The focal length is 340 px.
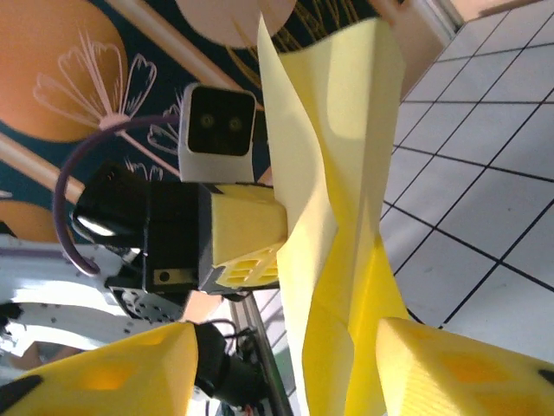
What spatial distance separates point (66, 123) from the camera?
650 millimetres

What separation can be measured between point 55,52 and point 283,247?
2.244 ft

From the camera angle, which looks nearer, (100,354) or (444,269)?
(100,354)

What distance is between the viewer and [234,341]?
645mm

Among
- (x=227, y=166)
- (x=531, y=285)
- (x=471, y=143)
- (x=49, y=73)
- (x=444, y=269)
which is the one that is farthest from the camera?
(x=49, y=73)

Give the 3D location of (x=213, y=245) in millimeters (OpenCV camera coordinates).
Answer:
(-28, 15, 150)

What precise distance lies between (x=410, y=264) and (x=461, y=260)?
2.59 inches

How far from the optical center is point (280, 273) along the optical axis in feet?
0.503

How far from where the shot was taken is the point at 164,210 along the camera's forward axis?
19.5 cm

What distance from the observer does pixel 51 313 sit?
0.402 meters

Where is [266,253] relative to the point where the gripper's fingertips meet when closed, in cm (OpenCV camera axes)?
(-0.7, -1.6, 5.9)

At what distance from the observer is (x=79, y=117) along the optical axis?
65.1cm

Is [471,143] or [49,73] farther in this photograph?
[49,73]

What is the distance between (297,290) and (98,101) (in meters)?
0.665

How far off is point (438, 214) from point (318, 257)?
1.231 feet

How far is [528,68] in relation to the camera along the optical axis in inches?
18.48

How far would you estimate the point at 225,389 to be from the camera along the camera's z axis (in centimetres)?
47.7

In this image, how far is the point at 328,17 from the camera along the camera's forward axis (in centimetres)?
69.3

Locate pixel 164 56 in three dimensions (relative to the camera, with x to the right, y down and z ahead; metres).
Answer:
(-0.214, -0.296, 0.651)

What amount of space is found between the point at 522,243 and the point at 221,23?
2.023ft

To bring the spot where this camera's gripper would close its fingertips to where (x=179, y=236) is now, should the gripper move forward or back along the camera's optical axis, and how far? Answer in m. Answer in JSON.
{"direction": "forward", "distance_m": 0.106}

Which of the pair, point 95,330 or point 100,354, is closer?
point 100,354

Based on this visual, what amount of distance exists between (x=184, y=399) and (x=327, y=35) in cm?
75.0

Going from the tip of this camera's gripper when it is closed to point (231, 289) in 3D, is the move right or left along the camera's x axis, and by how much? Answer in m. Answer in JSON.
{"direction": "left", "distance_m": 0.026}

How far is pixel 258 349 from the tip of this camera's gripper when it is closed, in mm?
518

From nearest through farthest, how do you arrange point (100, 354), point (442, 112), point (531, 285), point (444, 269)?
point (100, 354), point (531, 285), point (444, 269), point (442, 112)

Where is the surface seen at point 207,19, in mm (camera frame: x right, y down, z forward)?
(-133, -366, 648)
